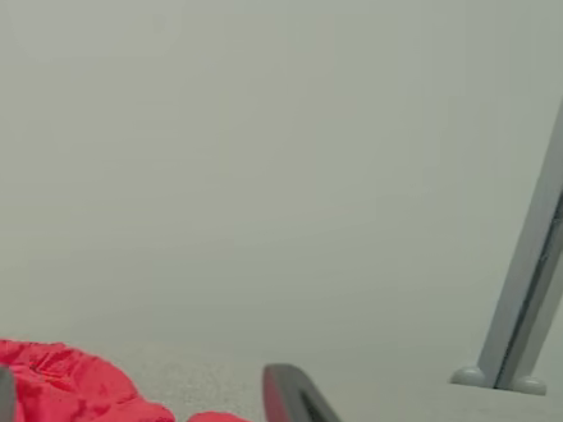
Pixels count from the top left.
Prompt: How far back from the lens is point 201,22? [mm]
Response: Looks like 725 millimeters.

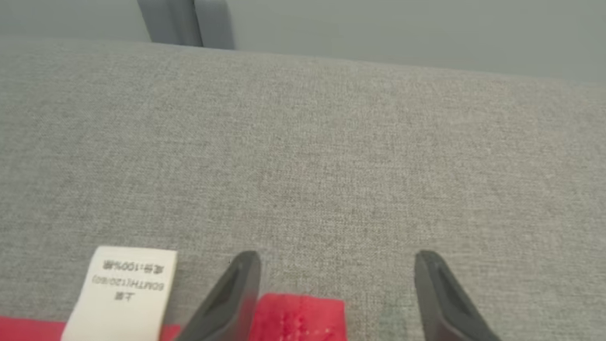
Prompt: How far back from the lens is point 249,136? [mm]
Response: Looks like 174 millimeters.

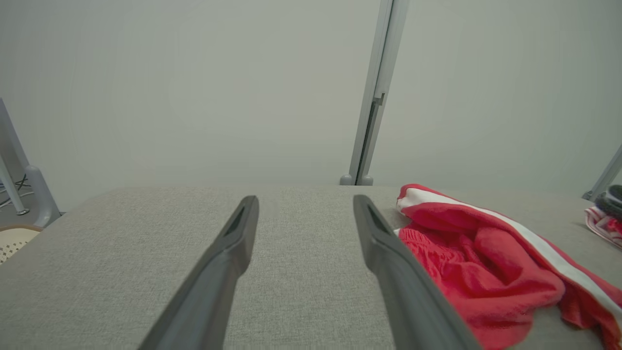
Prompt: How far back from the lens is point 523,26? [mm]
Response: Looks like 609 millimeters.

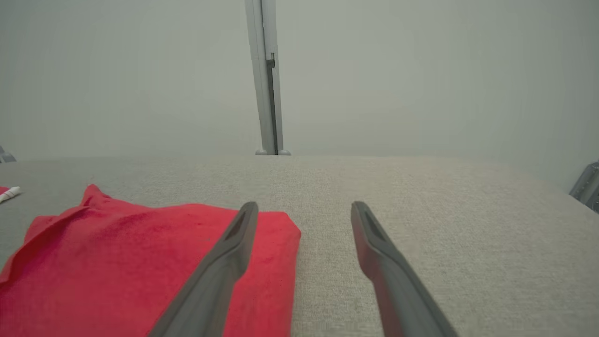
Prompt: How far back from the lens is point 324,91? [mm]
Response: Looks like 611 millimeters.

